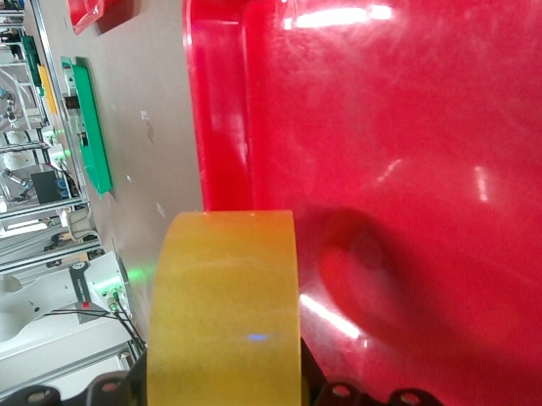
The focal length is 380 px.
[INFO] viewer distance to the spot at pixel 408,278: 16.1 cm
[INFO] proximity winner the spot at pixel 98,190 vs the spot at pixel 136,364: The spot at pixel 136,364
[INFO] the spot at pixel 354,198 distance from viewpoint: 17.9 cm
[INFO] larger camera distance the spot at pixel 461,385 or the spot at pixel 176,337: The spot at pixel 461,385
